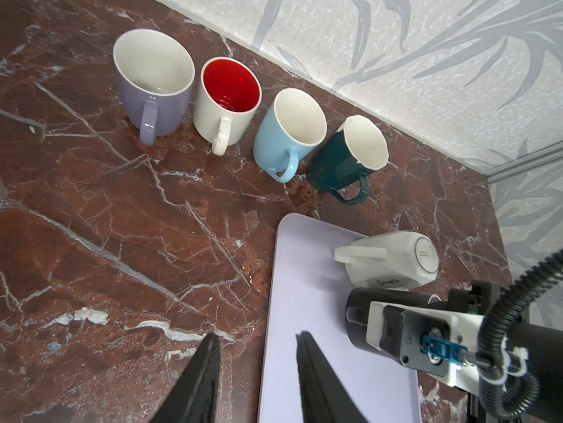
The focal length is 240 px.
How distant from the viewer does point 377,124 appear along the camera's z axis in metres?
0.59

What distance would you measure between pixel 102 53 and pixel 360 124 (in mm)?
390

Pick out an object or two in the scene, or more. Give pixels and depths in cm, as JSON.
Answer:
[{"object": "white mug", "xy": [393, 260], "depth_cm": 34.1}]

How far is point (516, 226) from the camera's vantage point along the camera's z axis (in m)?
0.75

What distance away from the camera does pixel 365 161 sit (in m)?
0.37

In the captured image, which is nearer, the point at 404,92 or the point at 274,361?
the point at 274,361

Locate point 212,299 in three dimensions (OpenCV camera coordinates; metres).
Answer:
(-0.090, 0.105, 0.297)

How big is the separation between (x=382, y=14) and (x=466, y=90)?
10.91 inches

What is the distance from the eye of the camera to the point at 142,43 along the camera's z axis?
270mm

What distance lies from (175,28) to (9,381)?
0.48 metres

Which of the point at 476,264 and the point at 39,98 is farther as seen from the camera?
the point at 476,264

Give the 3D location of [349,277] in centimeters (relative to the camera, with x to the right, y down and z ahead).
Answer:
(11.1, 10.3, 40.7)

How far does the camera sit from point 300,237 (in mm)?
386

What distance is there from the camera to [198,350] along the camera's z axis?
3.15 inches

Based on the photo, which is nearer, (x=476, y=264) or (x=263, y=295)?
(x=263, y=295)

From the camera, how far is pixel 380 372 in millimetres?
386

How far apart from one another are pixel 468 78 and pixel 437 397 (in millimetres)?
591

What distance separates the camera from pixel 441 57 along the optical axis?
514 millimetres
